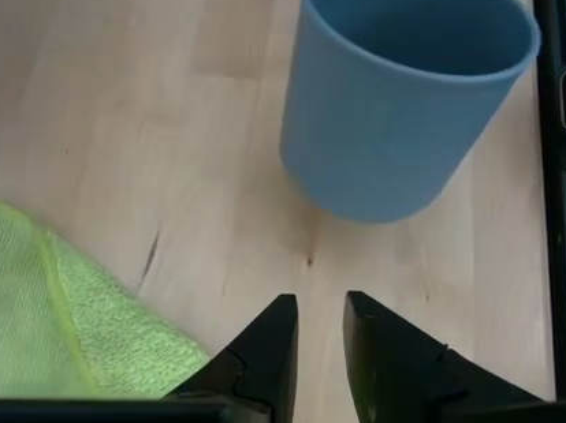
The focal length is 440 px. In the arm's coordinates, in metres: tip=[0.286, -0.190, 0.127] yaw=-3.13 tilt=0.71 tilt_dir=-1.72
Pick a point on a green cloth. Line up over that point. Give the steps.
Green cloth: at (21, 330)
Where the gripper would land: (257, 362)
Offset right in the image ≈ -0.120 m
Offset up in the image ≈ 0.014 m
Image right, in the arm's axes = (cos(yaw), sin(yaw)) = (cos(-3.13), sin(-3.13)) = (-1.000, -0.012)
Image up, in the arm's axes = (-sin(yaw), cos(yaw)) = (0.012, -1.000)
Move = offset right * image right + offset up * image up = -0.120 * (-1.000, -0.012) + 0.014 * (0.012, -1.000) = (0.120, -0.013) m
Target = tip + move = (0.286, -0.190) + (0.120, -0.013) = (0.406, -0.203) m
Length of the move = sqrt(0.120^2 + (-0.013)^2) = 0.121 m
Lined up to begin with (within 0.02 m)? 0.121 >= 0.02, so no
